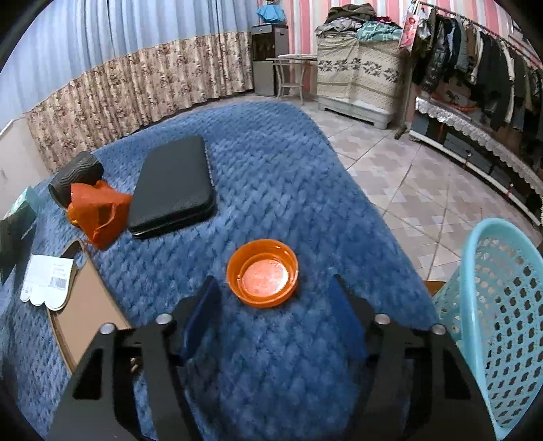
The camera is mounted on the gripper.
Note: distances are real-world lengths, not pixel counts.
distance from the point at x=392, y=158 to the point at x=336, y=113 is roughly 89.9cm
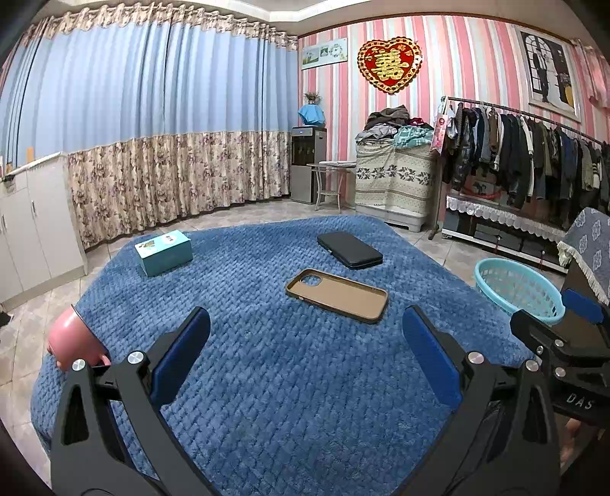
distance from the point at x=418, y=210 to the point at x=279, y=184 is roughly 187.0cm
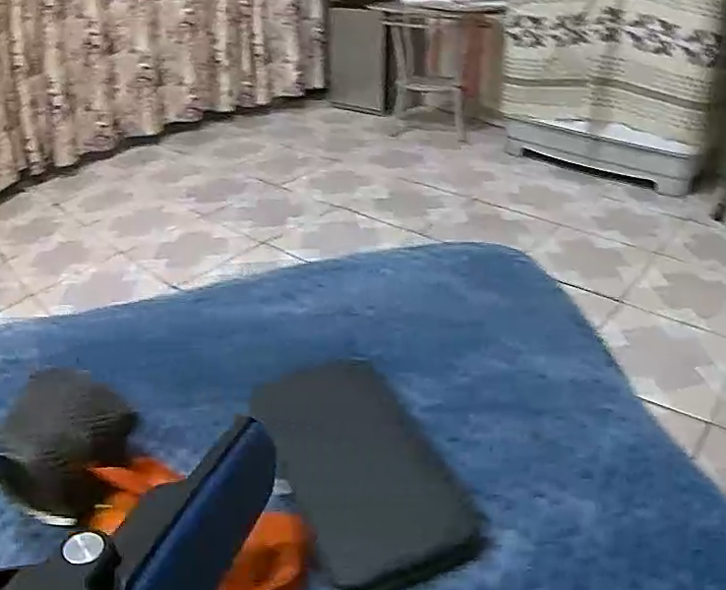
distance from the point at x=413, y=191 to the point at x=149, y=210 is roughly 87.6cm
